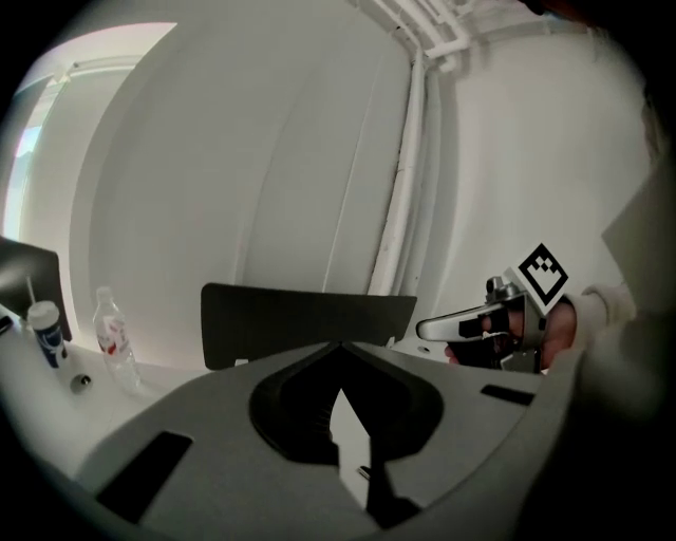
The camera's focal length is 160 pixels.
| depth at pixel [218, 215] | 34.9 centimetres. |
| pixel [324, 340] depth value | 47.9 centimetres. |
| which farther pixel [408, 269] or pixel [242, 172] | Pixel [408, 269]. |
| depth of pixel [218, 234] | 35.9 centimetres. |
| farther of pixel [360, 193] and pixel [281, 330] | Pixel [360, 193]. |
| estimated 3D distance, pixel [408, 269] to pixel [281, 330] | 63.8 centimetres. |
